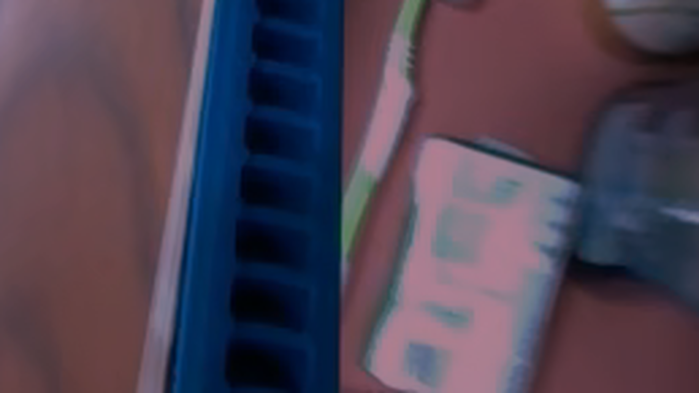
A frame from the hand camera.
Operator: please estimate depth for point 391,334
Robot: ~12.0 inches.
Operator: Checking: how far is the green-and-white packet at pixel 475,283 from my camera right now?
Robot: ~12.1 inches.
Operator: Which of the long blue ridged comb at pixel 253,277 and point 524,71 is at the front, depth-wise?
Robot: The long blue ridged comb at pixel 253,277.
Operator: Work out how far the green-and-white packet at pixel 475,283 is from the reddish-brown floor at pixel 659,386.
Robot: ~3.4 inches.
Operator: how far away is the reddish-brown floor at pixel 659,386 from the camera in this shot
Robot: ~13.2 inches.
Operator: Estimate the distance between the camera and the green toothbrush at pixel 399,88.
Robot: ~12.9 inches.
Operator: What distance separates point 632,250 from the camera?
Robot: ~11.2 inches.
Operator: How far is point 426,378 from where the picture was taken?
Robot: ~12.1 inches.
